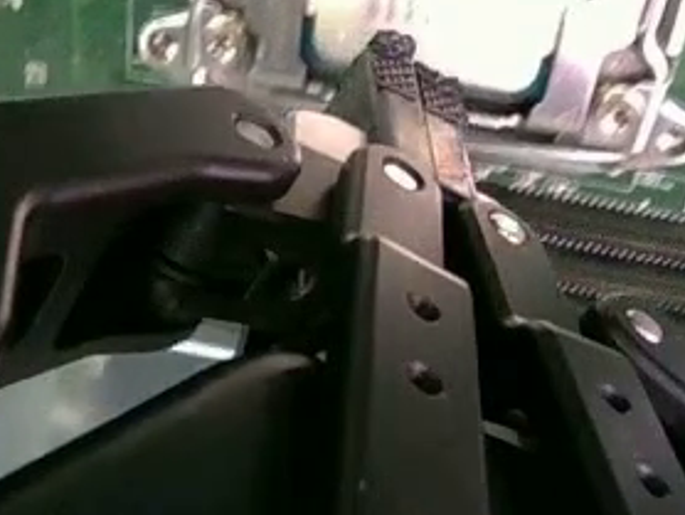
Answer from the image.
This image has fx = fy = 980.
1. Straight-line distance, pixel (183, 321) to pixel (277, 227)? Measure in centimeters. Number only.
1.5
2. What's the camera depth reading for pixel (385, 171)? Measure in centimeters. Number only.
11.8
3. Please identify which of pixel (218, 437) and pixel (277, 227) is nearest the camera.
pixel (218, 437)
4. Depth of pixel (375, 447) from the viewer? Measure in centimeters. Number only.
7.3
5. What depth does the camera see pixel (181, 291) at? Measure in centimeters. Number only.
10.9
